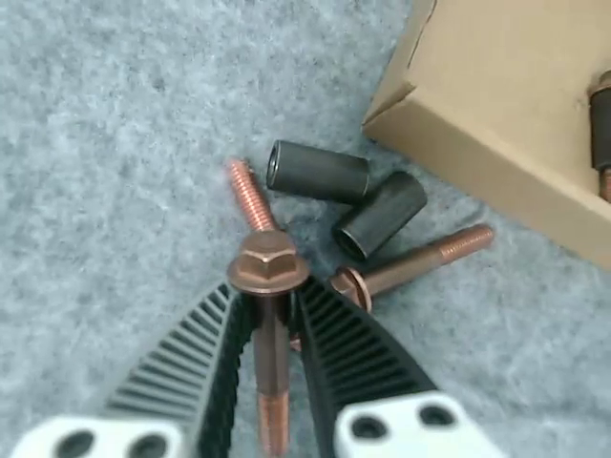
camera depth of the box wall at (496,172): 15.2 centimetres
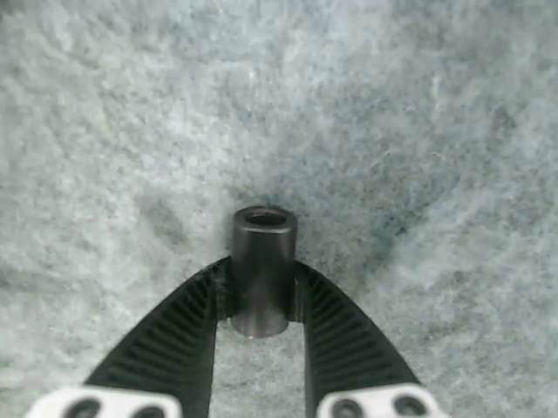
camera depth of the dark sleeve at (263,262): 10.4 centimetres
